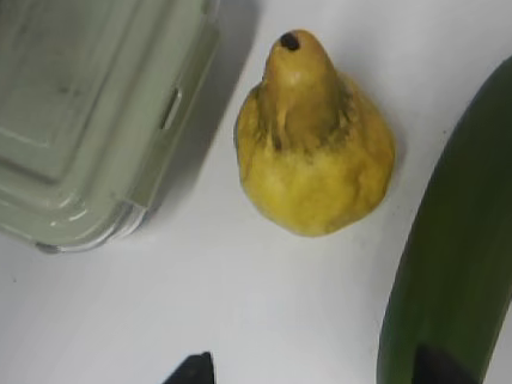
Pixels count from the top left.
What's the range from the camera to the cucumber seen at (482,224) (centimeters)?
Somewhere near 23.6 cm.
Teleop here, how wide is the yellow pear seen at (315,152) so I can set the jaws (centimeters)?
It measures about 6.5 cm.
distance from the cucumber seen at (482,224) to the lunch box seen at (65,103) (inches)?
~7.1 in
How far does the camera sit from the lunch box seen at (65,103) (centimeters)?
It's 25.1 cm away.
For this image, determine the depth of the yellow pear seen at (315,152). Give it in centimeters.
Roughly 22.7 cm.
